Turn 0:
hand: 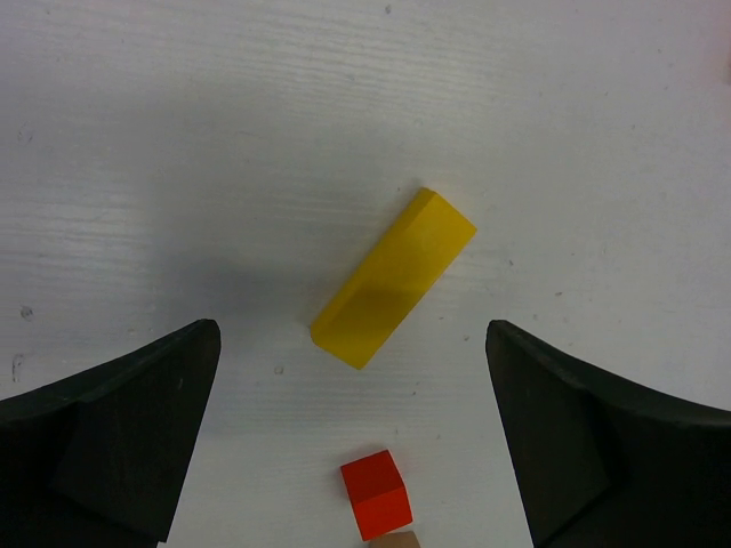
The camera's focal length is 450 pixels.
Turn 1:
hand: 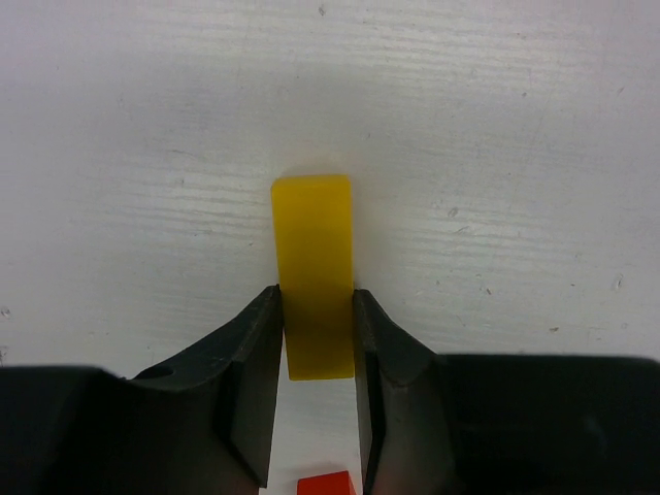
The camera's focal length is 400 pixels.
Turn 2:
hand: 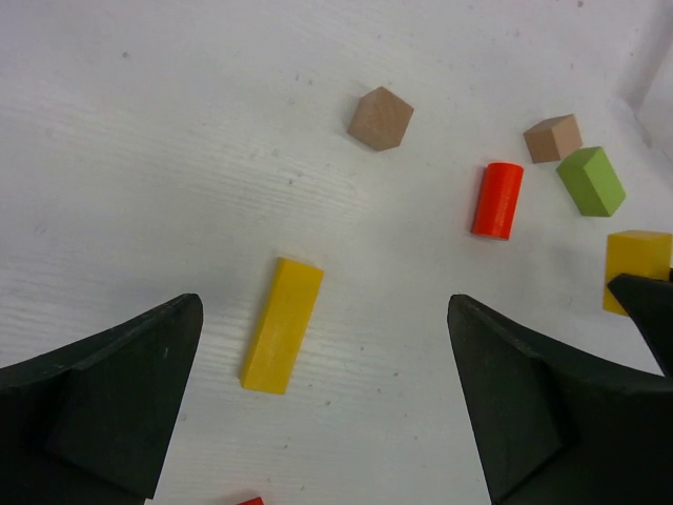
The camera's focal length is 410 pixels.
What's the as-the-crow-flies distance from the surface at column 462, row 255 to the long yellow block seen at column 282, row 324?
13.7 cm
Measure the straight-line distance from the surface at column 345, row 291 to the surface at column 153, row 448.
15.7 cm
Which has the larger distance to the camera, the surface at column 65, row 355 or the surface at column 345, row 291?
the surface at column 345, row 291
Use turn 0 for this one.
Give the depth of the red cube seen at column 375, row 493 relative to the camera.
19.6 cm
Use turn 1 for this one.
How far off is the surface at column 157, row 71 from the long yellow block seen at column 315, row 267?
8.0 cm
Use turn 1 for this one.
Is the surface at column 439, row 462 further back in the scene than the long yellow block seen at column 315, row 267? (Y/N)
N
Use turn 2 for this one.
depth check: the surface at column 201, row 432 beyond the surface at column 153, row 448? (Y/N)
Y
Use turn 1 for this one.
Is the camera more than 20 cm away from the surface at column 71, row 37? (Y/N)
N
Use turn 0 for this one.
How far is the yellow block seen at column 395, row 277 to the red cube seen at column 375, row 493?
9.8 cm
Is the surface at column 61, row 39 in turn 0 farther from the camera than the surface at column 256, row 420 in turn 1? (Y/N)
Y
